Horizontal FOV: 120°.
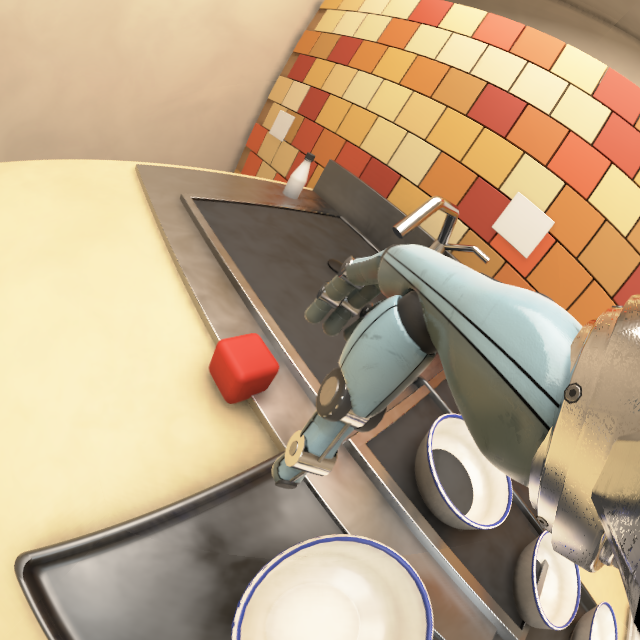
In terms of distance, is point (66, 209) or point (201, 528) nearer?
point (201, 528)

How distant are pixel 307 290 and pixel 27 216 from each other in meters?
0.461

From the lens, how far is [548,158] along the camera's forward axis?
52.4 centimetres

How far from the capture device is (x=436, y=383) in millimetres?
439

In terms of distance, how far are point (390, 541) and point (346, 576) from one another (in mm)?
65

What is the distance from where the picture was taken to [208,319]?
330 mm

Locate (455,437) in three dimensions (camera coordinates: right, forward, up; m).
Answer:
(0.177, 0.354, -0.154)

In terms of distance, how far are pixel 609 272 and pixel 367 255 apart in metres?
0.597

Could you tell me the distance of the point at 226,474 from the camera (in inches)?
9.02

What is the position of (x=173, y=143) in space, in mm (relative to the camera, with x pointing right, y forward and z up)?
(-652, 1100, 786)

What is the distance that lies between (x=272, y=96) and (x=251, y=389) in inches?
54.41

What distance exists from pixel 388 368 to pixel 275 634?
0.215 metres

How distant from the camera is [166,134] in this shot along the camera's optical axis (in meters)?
1.045

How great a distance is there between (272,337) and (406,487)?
0.735ft

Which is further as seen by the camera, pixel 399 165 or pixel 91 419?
pixel 399 165

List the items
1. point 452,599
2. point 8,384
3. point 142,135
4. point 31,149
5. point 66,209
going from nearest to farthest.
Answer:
point 8,384 → point 452,599 → point 66,209 → point 31,149 → point 142,135

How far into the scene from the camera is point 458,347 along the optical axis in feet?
0.235

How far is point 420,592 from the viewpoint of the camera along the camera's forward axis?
159 mm

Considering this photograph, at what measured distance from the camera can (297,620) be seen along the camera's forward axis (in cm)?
14.8

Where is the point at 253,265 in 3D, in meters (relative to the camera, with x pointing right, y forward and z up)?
(-0.098, 0.439, 0.080)

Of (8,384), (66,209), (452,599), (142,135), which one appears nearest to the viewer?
(8,384)

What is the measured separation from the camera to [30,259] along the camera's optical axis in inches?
9.94
